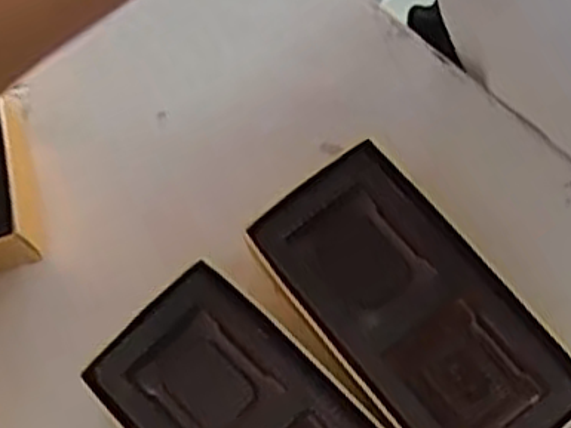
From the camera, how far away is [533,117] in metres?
0.353

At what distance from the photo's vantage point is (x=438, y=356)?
1.011ft

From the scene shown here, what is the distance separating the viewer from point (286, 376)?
309mm

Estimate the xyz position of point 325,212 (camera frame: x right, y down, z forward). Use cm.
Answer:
(1.4, 0.0, 32.4)

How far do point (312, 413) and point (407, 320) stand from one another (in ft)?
0.142

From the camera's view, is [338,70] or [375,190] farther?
[338,70]

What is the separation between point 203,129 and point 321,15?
0.218 feet

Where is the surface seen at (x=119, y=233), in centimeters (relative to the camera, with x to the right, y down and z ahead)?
(-6.3, 0.7, 36.4)

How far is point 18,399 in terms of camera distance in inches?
13.08

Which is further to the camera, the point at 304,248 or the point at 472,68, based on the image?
the point at 472,68

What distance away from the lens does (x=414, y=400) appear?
30.3 centimetres

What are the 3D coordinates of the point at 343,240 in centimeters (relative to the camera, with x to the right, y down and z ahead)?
(1.9, 0.9, 32.2)

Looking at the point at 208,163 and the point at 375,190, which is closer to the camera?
the point at 375,190

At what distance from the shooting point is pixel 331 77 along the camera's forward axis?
37.3 cm

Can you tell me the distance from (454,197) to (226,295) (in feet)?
0.313

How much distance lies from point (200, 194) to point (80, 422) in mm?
95

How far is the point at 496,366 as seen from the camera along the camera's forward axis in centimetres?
30.5

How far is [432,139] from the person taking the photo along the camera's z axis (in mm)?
361

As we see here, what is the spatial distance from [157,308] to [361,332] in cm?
6.7

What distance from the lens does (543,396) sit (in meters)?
0.298
